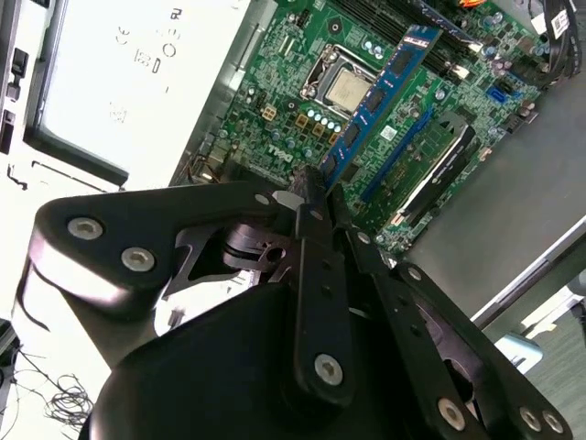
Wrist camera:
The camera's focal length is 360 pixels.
Is it the case that the surface at (98, 86) lies farther from the camera than the surface at (349, 424)? (Y/N) -> Y
How far into the scene is the surface at (27, 301), counting from the camera? Give it in millimetres. Tell me briefly. -> Along the camera's viewing axis, the surface at (27, 301) is 77 mm out.
Length of the straight line joining the surface at (443, 89) and the surface at (349, 424)? Give it in millimetres. Tell me briefly. -> The estimated distance from the surface at (349, 424) to the surface at (443, 89) is 328 mm.
